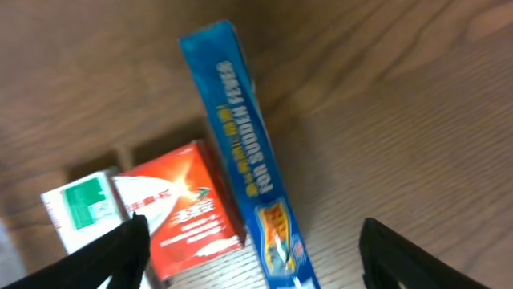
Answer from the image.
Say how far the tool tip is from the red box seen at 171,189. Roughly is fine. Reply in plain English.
It's 4 inches.
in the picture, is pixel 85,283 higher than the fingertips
No.
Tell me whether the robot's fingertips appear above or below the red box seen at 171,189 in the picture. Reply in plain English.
The robot's fingertips appear below the red box seen at 171,189 in the picture.
